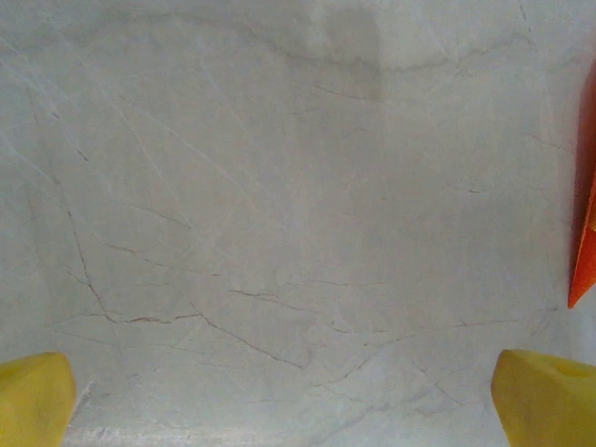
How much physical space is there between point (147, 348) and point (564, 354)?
305 mm

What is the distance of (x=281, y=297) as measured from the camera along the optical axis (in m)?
0.190

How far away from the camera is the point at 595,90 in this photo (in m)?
0.305

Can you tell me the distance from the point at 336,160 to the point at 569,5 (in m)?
0.214

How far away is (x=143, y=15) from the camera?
14.9 cm

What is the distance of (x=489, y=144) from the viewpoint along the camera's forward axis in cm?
25.2

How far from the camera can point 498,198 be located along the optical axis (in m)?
0.262

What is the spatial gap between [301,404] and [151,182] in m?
0.126

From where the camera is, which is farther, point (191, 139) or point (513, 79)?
point (513, 79)

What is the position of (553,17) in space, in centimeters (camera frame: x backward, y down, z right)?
(-27.3, -13.3, 16.5)

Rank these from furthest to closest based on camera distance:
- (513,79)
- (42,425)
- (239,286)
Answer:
(513,79), (239,286), (42,425)

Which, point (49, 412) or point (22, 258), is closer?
point (49, 412)

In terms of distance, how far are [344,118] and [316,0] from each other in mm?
53

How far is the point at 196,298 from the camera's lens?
170 mm

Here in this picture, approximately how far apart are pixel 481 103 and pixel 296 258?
14.7cm

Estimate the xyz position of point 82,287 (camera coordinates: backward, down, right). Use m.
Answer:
(-0.147, 0.023, -0.078)

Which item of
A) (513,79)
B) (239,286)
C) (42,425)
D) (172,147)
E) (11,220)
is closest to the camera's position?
(42,425)

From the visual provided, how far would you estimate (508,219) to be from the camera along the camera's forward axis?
0.881 ft

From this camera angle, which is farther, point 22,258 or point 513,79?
point 513,79

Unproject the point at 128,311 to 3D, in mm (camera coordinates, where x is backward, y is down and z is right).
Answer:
(-156, 33, -65)

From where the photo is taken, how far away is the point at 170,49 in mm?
155

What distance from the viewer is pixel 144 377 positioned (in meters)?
0.162

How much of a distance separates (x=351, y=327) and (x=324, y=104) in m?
0.110
